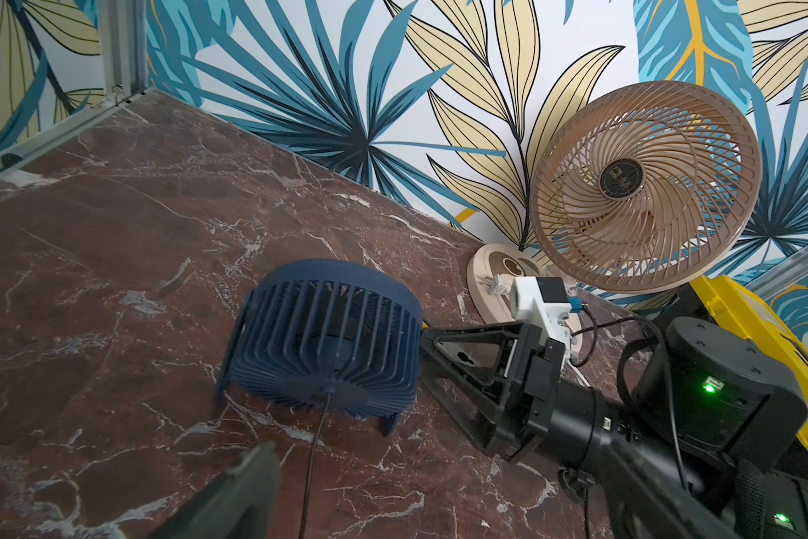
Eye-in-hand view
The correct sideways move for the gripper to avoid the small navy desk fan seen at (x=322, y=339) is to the right.
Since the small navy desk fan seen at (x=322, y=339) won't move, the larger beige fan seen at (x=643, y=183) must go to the left in the image to meet it.
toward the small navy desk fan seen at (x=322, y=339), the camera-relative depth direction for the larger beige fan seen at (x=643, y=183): closer
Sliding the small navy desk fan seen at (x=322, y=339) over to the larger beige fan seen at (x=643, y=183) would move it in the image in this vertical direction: up.
